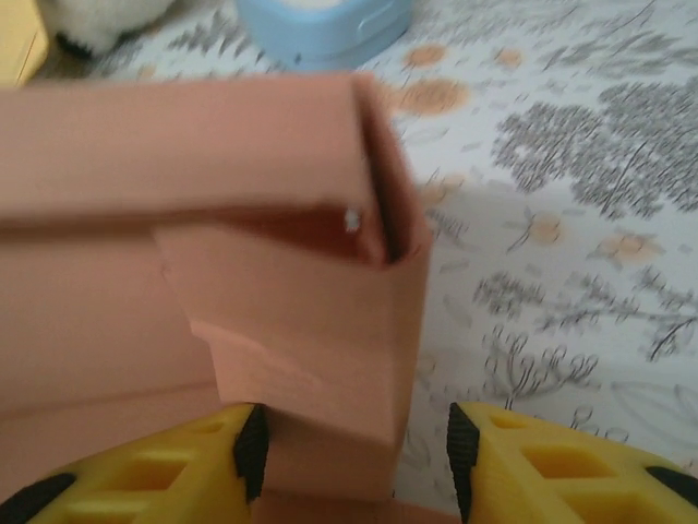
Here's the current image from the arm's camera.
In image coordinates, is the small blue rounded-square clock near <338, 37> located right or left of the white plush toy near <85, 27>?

right

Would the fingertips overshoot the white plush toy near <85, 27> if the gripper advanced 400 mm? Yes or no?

yes

